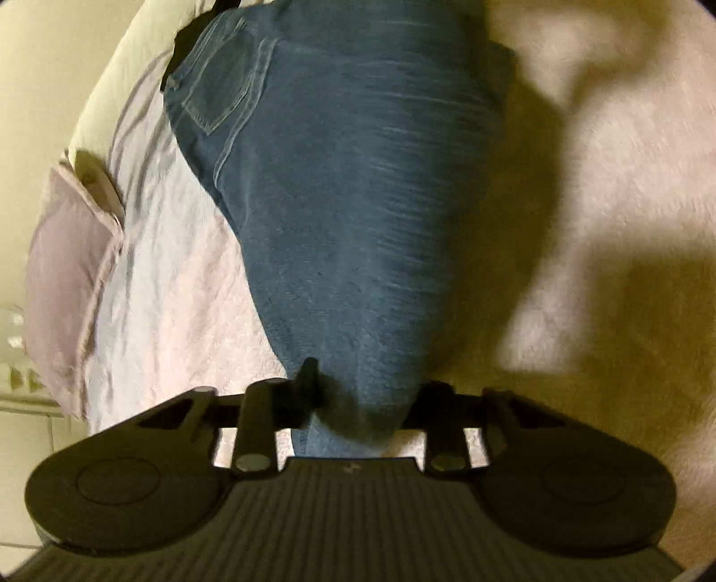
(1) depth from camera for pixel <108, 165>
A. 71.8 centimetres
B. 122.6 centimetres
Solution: A
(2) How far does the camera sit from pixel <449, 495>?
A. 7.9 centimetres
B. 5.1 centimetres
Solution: B
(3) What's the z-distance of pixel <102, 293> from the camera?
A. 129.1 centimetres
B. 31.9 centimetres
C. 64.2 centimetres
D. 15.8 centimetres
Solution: C
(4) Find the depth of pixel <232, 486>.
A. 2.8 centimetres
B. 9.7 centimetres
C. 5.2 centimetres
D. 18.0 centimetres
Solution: C
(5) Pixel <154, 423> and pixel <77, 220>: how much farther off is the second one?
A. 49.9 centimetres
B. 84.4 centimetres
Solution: A
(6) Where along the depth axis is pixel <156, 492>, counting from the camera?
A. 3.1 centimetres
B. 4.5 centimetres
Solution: B
